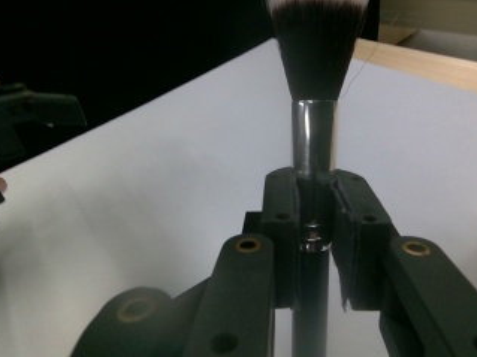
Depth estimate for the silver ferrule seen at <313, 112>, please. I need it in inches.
~3 inches
